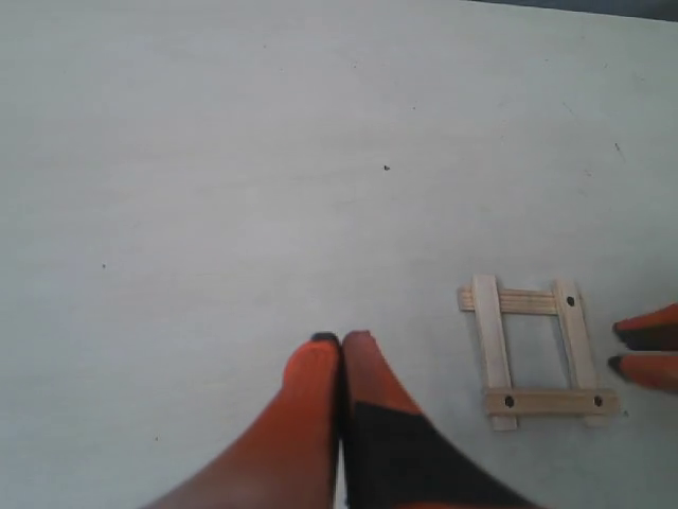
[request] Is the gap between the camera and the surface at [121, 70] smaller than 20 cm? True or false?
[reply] false
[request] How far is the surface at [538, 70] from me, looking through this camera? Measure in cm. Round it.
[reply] about 55 cm
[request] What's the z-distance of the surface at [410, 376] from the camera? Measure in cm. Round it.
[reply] about 37 cm
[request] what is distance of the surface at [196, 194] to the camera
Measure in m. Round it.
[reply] about 0.37 m
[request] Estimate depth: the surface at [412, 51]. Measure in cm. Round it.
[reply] about 50 cm
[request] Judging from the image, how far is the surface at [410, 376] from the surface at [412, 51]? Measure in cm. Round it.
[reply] about 31 cm
